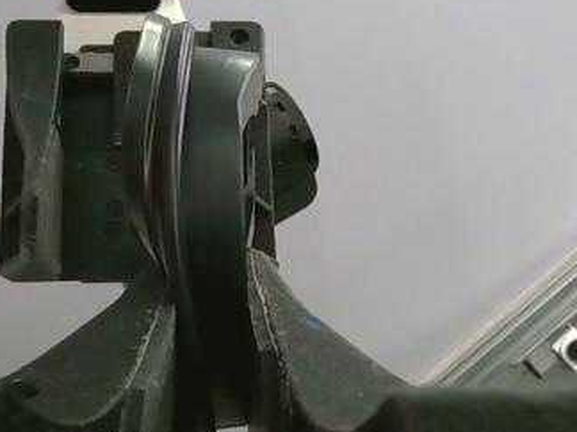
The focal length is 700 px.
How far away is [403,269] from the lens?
81.2 cm

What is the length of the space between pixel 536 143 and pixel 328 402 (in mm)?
824

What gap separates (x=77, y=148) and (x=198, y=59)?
0.512 ft

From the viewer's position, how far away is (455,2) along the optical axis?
796mm

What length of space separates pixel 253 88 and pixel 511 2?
29.93 inches

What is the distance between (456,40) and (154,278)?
0.745 m

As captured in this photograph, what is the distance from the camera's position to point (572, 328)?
832 mm

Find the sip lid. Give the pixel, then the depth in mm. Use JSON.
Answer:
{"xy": [195, 148], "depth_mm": 116}

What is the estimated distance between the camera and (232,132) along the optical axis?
117 mm

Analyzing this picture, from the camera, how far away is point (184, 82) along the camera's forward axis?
116 millimetres

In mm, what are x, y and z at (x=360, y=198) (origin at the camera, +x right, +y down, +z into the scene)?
(79, -21, 790)

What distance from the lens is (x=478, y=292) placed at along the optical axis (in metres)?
0.838

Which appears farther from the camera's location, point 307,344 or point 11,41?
point 11,41

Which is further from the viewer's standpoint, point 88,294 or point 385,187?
point 385,187

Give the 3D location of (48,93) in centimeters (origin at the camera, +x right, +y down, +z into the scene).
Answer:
(-8.4, -4.3, 23.7)

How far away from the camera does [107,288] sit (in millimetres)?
737

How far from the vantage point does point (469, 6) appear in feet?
2.626

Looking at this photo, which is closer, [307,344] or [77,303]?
[307,344]
